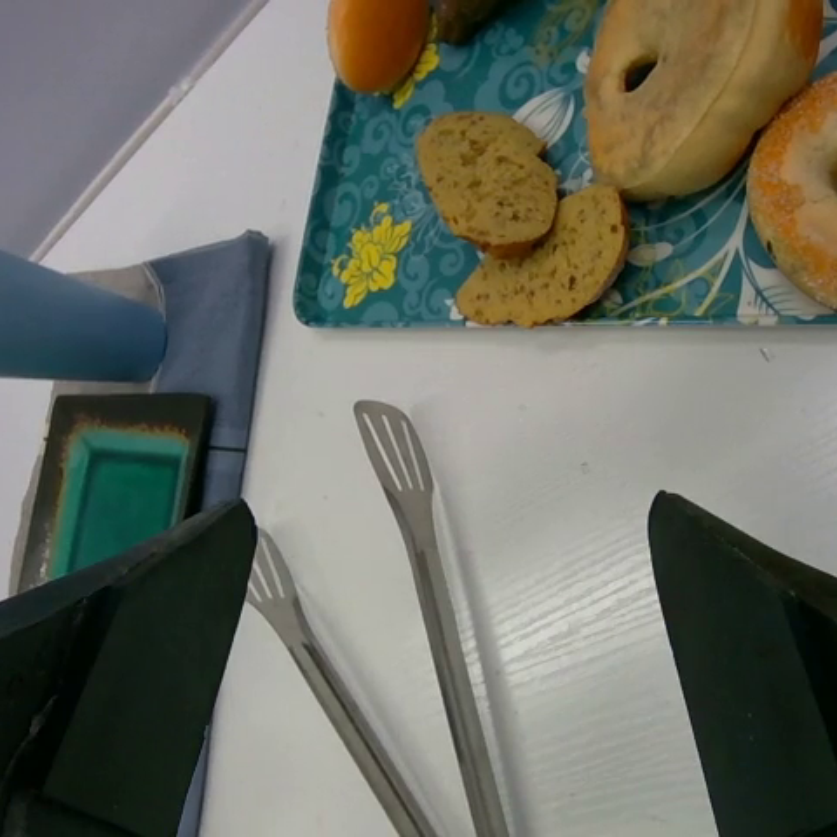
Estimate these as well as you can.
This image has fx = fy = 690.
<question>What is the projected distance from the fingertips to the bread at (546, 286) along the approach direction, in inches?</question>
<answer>6.5 inches</answer>
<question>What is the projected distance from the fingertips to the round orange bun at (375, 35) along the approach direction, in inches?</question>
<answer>13.4 inches</answer>
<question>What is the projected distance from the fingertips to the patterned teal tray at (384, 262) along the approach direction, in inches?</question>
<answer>9.8 inches</answer>
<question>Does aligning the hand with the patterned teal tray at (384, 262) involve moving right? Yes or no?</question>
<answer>no</answer>
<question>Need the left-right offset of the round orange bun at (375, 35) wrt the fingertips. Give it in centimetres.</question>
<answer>left by 4.9 centimetres</answer>
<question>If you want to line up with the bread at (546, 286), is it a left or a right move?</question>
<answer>right</answer>
